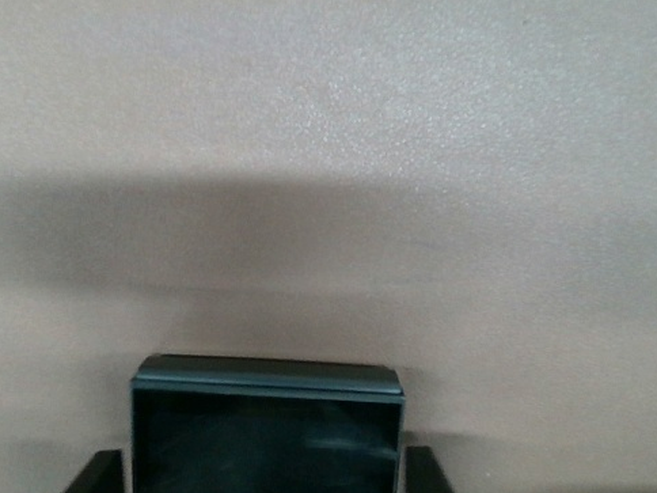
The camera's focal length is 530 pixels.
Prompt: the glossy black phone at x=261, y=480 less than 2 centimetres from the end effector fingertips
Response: Nope.

